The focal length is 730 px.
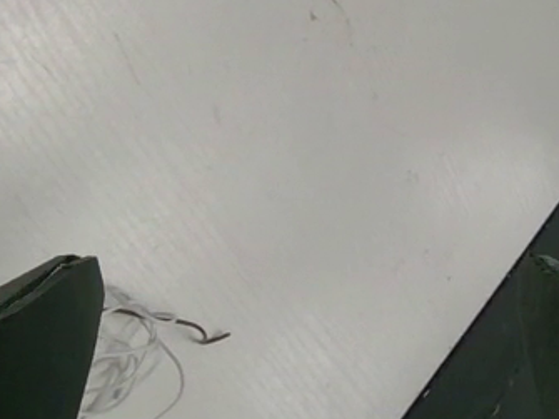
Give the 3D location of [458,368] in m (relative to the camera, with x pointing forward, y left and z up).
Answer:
(0.481, -0.119, -0.105)

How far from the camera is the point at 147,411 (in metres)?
0.349

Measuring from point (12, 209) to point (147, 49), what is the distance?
9.1 cm

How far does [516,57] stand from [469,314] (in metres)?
0.175

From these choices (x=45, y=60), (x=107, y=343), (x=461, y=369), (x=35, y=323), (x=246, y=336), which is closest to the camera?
(x=35, y=323)

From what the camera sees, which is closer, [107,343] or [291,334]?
[107,343]

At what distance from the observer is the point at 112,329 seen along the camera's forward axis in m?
0.334

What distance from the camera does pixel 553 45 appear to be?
0.501 meters

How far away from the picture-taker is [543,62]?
1.627ft

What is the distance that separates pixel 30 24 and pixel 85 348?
0.637ft

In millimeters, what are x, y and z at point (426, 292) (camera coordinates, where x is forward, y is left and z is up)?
(453, -93, -52)

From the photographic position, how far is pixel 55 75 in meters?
0.306

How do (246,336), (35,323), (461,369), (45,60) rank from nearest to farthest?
1. (35,323)
2. (45,60)
3. (246,336)
4. (461,369)

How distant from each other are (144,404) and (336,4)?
0.226 meters

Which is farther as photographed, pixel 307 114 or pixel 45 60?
pixel 307 114

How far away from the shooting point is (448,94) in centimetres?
44.3

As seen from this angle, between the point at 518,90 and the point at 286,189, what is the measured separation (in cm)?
20.1

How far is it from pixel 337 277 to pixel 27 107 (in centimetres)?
19.2

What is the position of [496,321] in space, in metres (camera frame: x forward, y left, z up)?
(0.500, -0.151, -0.078)

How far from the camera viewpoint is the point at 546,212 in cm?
51.8

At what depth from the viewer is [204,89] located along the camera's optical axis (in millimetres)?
346

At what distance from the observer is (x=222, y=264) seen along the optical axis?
363mm

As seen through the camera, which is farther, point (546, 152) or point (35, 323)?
point (546, 152)
